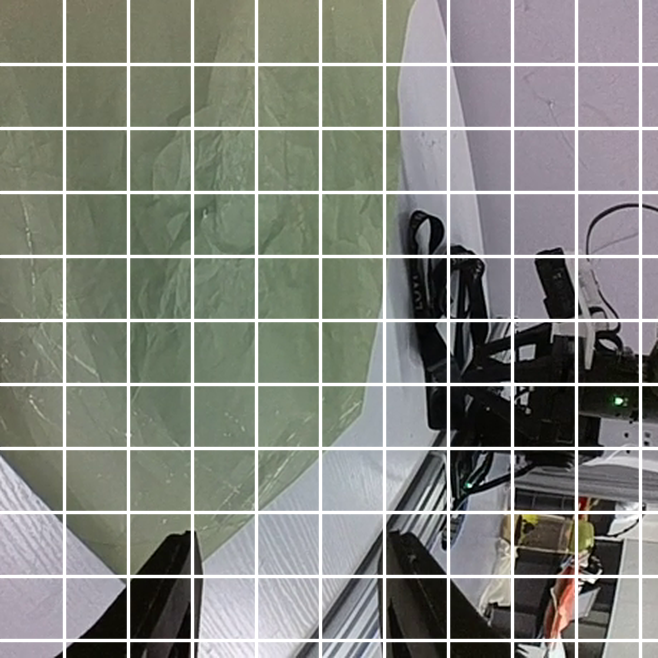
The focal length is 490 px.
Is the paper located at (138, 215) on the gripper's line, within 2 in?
Nope.

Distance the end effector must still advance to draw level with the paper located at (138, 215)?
Approximately 2.9 in.

